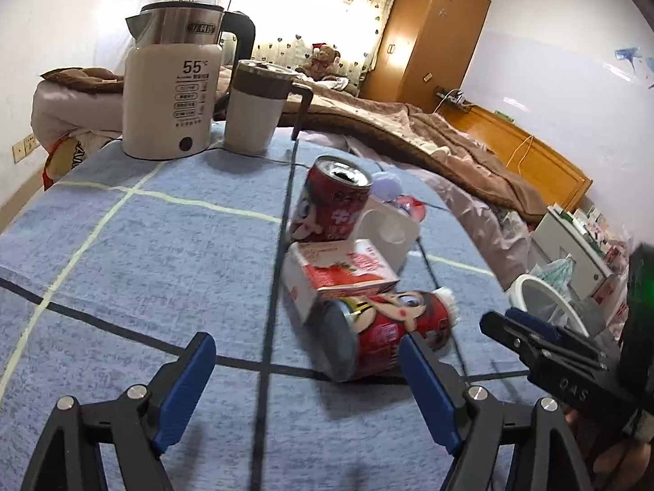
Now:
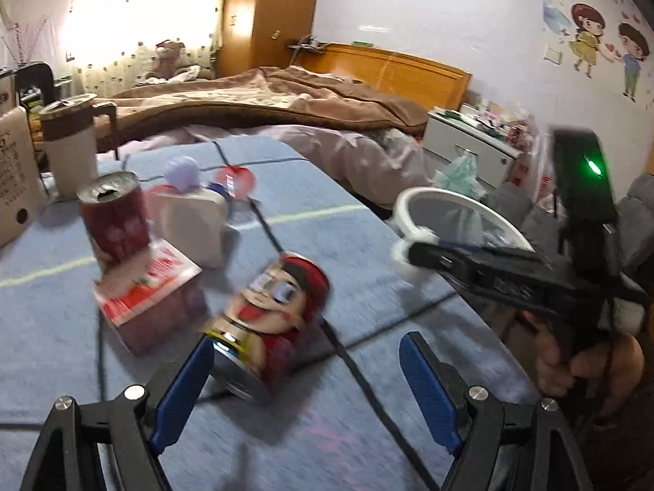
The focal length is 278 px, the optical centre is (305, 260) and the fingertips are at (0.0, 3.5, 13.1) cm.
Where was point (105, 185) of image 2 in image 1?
[339, 168]
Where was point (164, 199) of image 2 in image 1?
[376, 204]
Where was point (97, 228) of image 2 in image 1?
[328, 203]
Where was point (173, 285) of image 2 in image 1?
[372, 282]
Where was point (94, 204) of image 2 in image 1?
[337, 179]
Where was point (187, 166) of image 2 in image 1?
[395, 184]
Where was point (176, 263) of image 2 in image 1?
[379, 264]
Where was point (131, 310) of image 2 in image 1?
[331, 285]
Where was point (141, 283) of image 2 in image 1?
[343, 267]
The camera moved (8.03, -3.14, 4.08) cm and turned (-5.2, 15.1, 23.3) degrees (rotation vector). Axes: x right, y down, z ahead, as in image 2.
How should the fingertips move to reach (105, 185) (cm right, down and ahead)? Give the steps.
Match in image 1: (339, 168)
Lens distortion: too large to triangulate
Depth ~ 15.3 cm
Right of the camera ~ -14.1 cm
Down from the camera ~ -5.2 cm
From the fingertips = (right, down, depth) - fingertips = (-14.1, -5.2, 15.3) - (0.0, 3.5, 13.1) = (-14.1, -8.7, 2.2) cm
Would the fingertips close on that exact spot? no
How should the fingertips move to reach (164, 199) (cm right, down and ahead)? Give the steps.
Match in image 1: (376, 204)
Lens distortion: too large to triangulate
Depth ~ 19.1 cm
Right of the camera ~ -10.8 cm
Down from the camera ~ -4.6 cm
From the fingertips = (right, down, depth) - fingertips = (-10.8, -4.6, 19.1) - (0.0, 3.5, 13.1) = (-10.8, -8.1, 6.0) cm
Would the fingertips close on that exact spot? no
